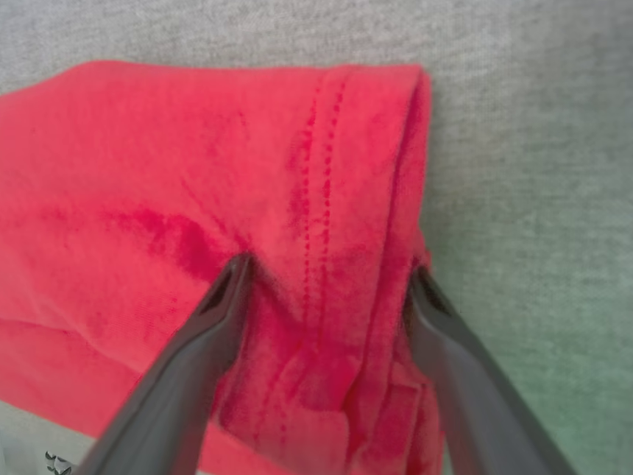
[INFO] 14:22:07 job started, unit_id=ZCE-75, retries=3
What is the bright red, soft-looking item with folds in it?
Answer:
A piece of fabric
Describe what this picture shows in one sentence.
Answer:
Two dark gripper fingers are pinching a piece of bright red fabric with a double row of stitching, lying on a grey-green textured surface.
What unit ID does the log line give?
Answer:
ZCE-75
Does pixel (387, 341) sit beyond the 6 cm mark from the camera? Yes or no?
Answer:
Yes.
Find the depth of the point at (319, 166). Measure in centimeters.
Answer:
8.2
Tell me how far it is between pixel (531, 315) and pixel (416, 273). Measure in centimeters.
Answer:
2.8
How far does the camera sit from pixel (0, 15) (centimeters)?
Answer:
13.3
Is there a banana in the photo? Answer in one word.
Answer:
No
